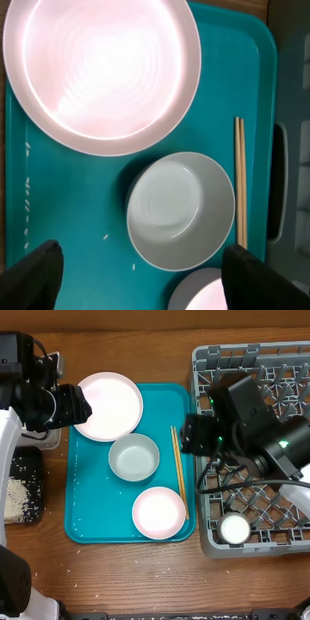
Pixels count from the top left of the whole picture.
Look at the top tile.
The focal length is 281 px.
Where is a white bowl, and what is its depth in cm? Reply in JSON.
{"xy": [179, 211], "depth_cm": 32.3}
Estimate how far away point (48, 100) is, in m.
0.26
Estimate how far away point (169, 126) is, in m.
0.30
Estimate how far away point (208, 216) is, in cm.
31.9
